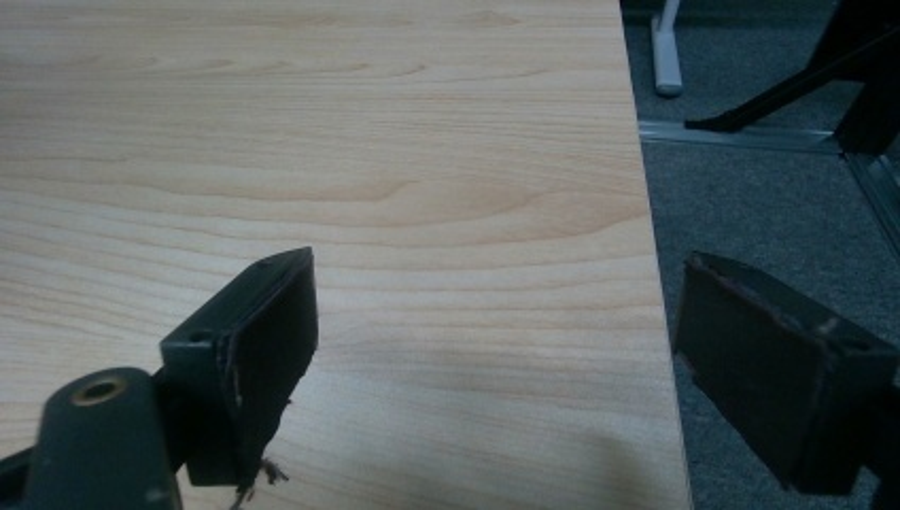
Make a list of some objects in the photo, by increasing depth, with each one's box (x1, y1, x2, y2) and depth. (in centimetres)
- black metal chair leg: [686, 28, 900, 132], 106.8 cm
- white metal table leg: [652, 0, 683, 98], 148.4 cm

